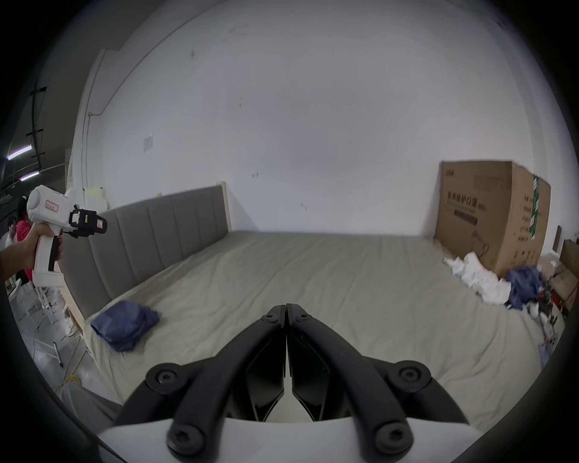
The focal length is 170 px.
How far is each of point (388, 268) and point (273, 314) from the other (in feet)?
2.240

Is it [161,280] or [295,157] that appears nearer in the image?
[161,280]

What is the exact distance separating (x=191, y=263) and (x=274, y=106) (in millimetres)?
1067

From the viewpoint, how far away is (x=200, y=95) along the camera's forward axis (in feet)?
3.406

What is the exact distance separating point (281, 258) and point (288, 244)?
181mm

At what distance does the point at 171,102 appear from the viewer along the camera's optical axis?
1139mm

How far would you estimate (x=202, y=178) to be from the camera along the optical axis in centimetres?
128.5

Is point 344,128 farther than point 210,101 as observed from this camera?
No

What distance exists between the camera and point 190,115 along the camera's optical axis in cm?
113.1

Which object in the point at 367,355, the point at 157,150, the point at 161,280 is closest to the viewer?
the point at 367,355

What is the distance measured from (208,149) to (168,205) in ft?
2.312

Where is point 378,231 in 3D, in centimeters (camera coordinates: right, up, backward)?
(55.7, 0.3, -98.7)

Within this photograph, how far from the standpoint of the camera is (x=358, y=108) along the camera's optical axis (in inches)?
31.08

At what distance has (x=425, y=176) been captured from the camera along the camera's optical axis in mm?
784

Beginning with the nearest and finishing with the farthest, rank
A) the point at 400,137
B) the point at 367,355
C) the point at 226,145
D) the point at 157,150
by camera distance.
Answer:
the point at 367,355, the point at 400,137, the point at 226,145, the point at 157,150

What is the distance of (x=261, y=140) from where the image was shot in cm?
104.0

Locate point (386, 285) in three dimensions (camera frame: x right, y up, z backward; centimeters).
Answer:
(33.8, -18.6, -52.0)

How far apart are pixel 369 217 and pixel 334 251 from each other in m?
0.364

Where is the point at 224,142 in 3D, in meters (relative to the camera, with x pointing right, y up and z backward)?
(-0.492, 0.674, -1.122)

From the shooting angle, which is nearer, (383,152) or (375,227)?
(383,152)

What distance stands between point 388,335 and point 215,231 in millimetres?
1089

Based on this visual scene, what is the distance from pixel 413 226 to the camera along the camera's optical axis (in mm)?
901

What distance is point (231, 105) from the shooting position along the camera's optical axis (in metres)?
1.009
